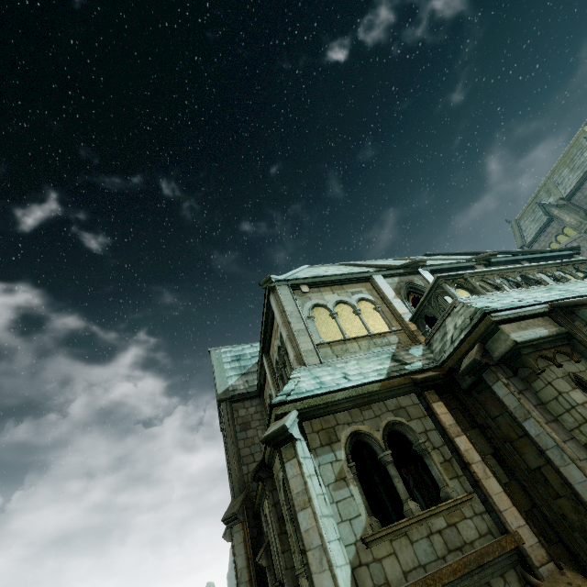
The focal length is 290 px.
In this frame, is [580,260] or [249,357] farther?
[249,357]

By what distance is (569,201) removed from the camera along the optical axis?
29.9 m

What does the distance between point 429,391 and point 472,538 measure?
299cm

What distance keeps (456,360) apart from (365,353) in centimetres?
283

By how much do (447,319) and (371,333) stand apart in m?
2.56

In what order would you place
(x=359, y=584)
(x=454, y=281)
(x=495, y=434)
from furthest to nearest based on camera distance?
1. (x=454, y=281)
2. (x=495, y=434)
3. (x=359, y=584)

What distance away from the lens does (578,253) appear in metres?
17.2

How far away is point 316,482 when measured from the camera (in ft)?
19.2

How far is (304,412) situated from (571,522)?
5660 millimetres

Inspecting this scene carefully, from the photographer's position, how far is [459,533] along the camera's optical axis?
5.72 meters

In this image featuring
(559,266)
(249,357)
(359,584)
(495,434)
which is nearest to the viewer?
(359,584)

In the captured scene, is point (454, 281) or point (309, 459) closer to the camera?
point (309, 459)

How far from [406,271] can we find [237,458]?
41.0 ft

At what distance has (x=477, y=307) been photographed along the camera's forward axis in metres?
7.38

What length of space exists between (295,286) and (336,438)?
6.37m

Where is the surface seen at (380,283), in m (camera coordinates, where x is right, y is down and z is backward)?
(3.72, -0.41, -12.59)

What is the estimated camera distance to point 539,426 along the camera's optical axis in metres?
5.94

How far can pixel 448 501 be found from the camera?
602 cm

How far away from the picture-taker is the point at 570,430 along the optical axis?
5762 mm

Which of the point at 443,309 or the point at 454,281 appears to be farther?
the point at 443,309

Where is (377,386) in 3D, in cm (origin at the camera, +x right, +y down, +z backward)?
(214, 238, -749)

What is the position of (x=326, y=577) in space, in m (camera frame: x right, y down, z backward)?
(0.55, 4.66, -4.82)

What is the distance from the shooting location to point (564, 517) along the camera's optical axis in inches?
233
